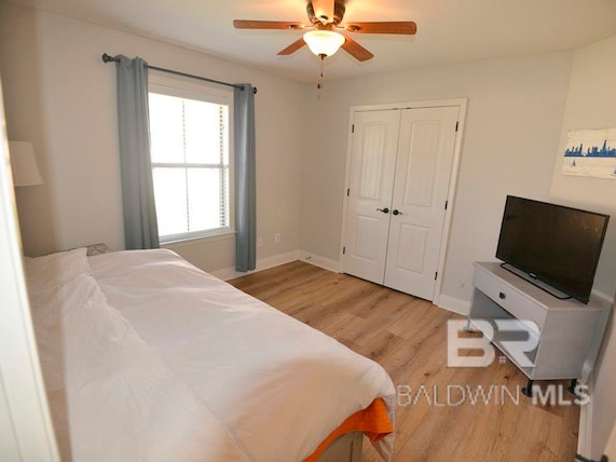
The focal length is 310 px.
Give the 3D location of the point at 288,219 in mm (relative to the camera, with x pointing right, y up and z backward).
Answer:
(-272, 161, -4499)

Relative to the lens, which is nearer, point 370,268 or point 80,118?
point 80,118

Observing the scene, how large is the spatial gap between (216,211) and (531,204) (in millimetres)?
3112

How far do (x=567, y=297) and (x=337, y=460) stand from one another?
1854 mm

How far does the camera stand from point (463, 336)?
2804 millimetres

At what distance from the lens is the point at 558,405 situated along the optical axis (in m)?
2.01

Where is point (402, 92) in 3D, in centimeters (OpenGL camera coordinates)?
(104, 151, -339)

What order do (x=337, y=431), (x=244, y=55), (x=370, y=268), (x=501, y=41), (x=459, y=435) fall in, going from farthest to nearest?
(x=370, y=268) → (x=244, y=55) → (x=501, y=41) → (x=459, y=435) → (x=337, y=431)

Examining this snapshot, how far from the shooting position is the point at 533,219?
237cm

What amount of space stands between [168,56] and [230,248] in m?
2.09

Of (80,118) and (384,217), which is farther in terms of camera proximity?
(384,217)

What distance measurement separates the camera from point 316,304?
10.9 ft

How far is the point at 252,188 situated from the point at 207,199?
1.75ft

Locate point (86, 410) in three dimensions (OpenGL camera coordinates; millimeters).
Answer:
(-671, -547, -975)

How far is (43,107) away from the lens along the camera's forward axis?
2429mm

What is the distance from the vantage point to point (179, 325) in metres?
1.49

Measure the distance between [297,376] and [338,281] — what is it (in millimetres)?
2818

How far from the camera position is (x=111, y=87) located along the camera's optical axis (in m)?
2.73

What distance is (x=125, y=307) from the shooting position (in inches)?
64.9

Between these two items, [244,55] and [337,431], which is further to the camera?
[244,55]

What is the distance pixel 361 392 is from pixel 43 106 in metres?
2.96

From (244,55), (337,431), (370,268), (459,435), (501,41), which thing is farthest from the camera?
(370,268)

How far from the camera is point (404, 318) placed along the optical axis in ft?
10.1
